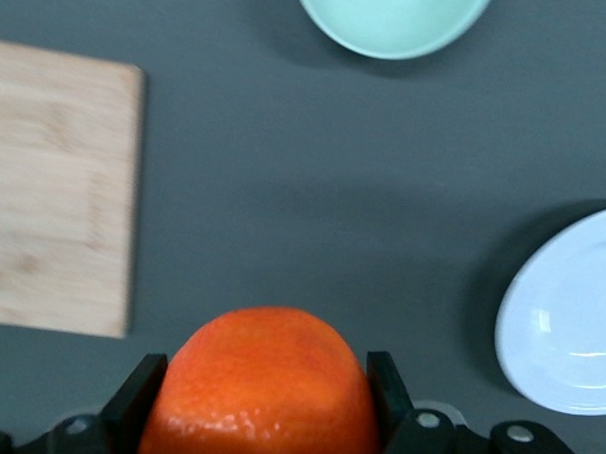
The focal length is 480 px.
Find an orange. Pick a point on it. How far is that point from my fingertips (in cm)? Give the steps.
Where the fingertips would meet: at (268, 393), depth ≈ 16.4 cm
Orange: at (263, 413), depth ≈ 10.8 cm
Forward = object depth - fingertip depth = 10.8 - 16.4 = -5.6 cm
Right of the fingertips ≈ 0.2 cm
Down from the fingertips ≈ -1.7 cm
Straight-line distance = √(forward² + right² + down²) = √((-5.6)² + 0.2² + (-1.7)²) = 5.9 cm
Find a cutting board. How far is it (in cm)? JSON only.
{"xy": [19, 136], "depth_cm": 36.3}
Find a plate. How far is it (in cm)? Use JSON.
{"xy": [593, 327], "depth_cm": 44.6}
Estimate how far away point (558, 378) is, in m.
0.451
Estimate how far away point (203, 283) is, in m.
0.427
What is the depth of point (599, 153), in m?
0.400
